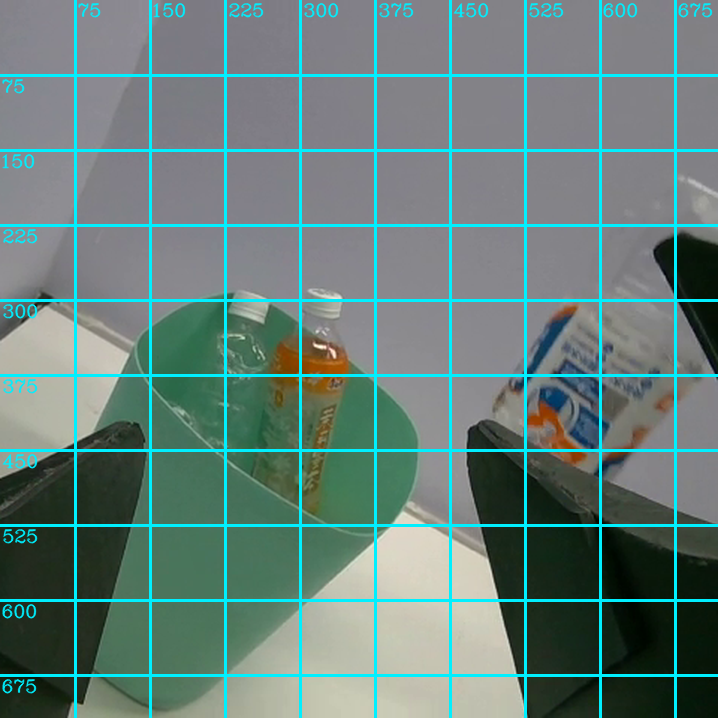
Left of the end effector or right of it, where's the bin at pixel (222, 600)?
left
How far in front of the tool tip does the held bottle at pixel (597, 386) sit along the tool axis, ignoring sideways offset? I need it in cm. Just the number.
7.8
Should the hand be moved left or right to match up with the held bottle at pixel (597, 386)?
right
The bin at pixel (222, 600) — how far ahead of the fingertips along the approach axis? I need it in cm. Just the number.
3.7
